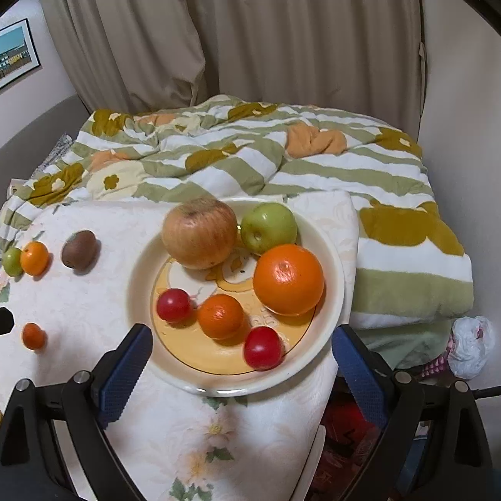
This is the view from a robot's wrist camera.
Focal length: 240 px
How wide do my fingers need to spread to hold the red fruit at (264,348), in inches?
1.2 in.

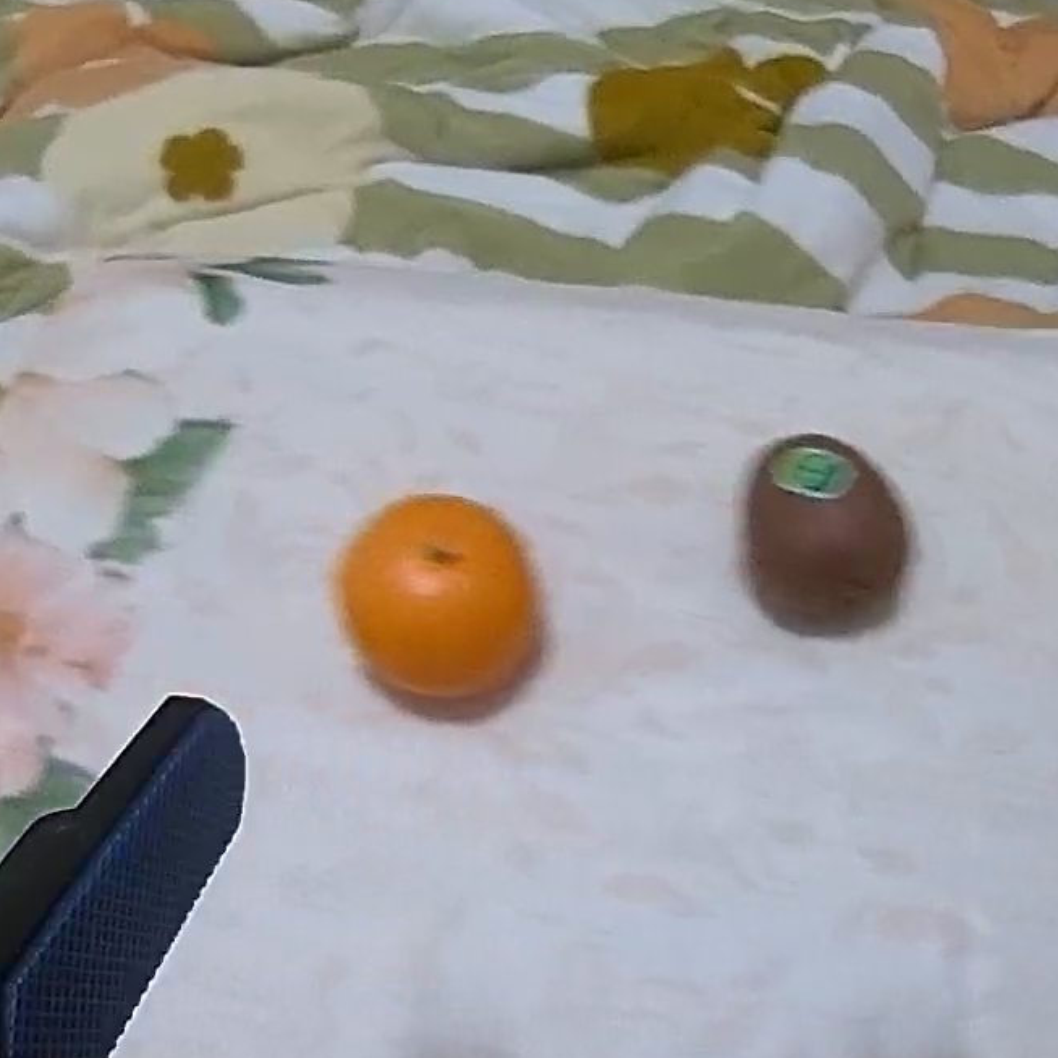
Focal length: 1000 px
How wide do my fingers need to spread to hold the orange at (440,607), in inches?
2.2 in.

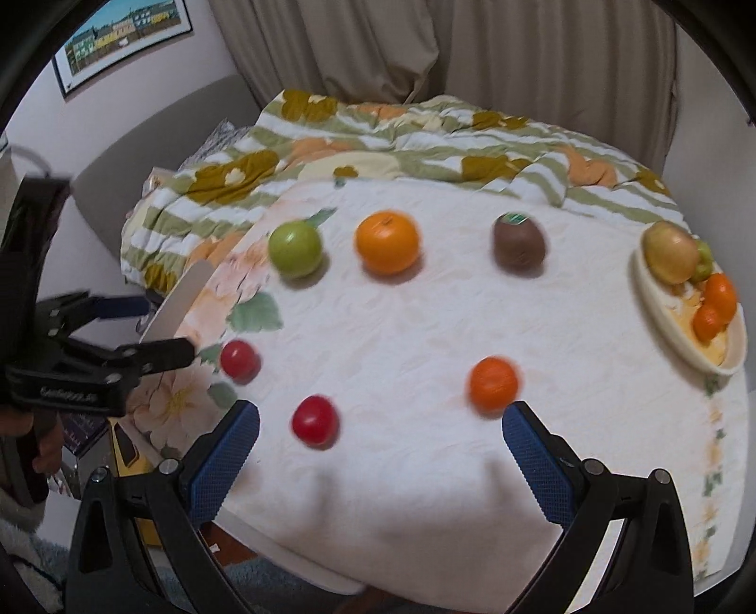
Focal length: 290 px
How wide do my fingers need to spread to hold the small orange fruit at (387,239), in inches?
2.1 in.

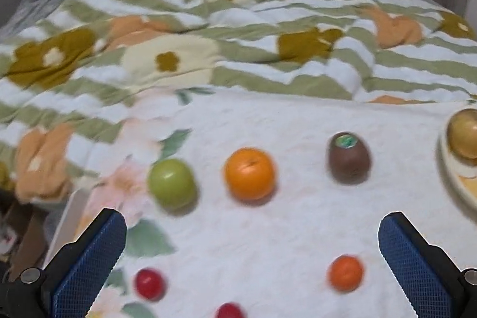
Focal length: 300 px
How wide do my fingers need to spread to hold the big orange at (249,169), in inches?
2.2 in.

